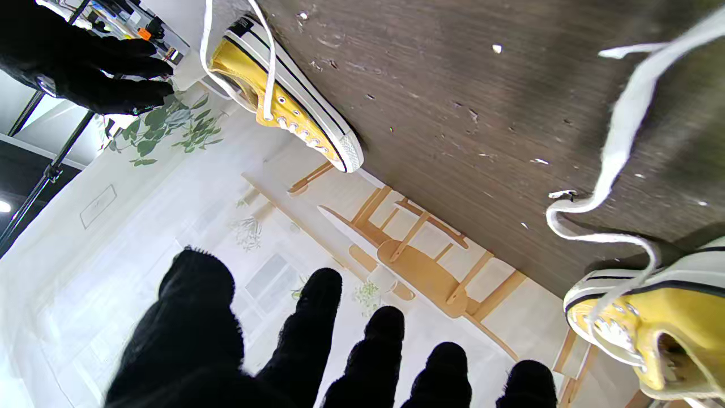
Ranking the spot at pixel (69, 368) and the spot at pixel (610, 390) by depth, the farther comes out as the spot at pixel (69, 368).
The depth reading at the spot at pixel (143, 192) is 77 centimetres.
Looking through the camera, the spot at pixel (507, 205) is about 27 centimetres away.
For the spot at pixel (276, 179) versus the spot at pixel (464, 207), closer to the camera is the spot at pixel (464, 207).
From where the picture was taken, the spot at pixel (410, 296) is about 47 centimetres away.
